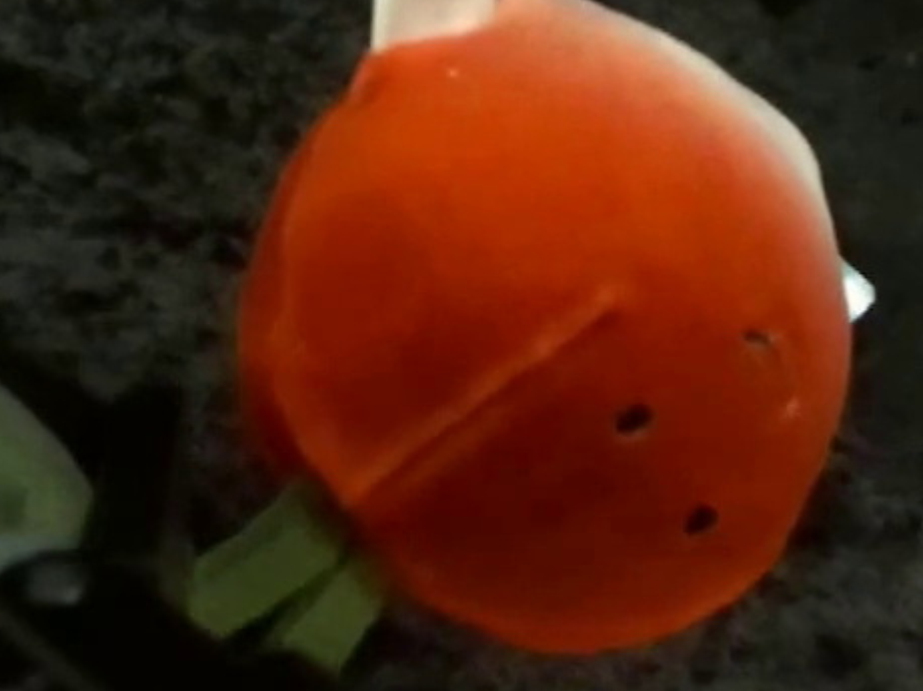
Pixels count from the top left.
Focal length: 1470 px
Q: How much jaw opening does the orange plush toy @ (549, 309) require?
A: 2.6 inches
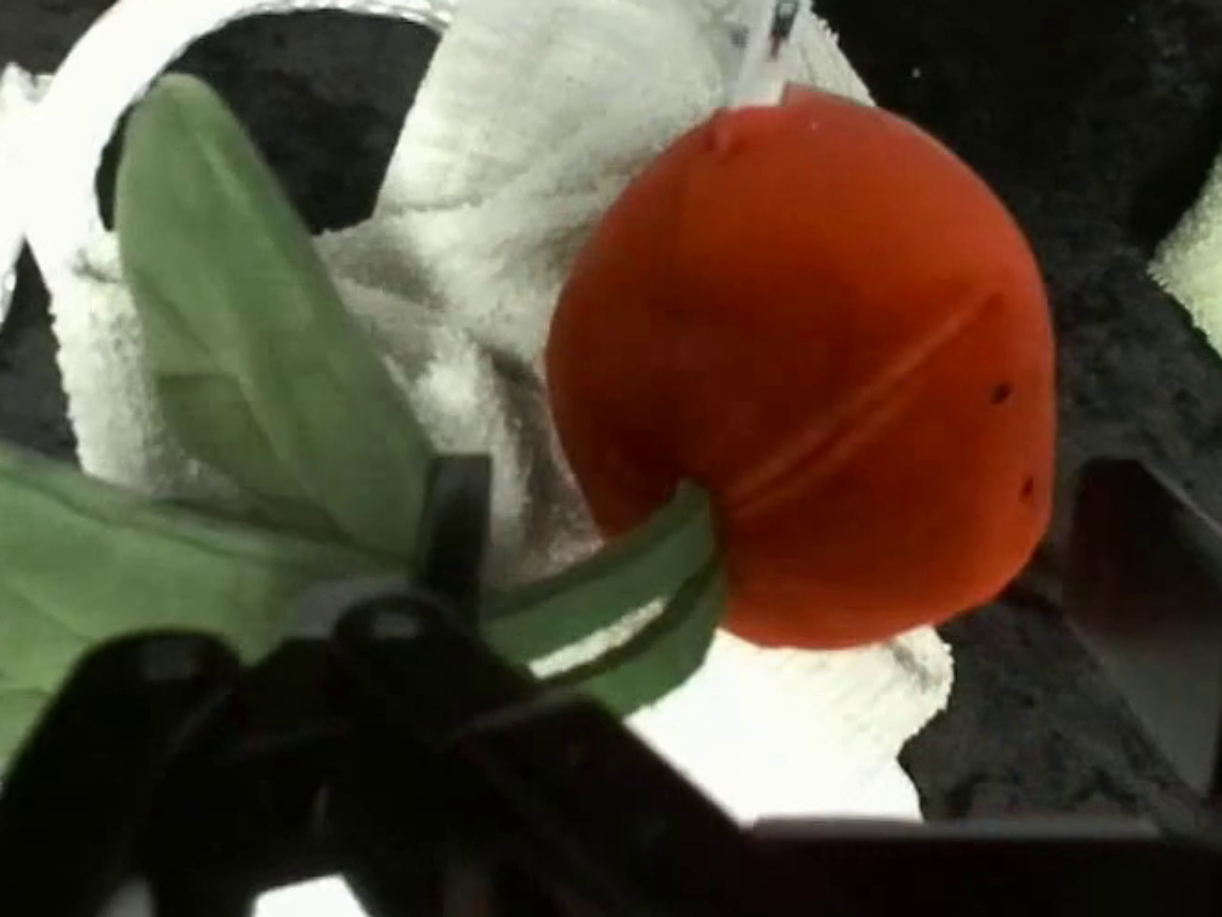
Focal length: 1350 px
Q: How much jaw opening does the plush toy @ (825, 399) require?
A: 3.1 inches
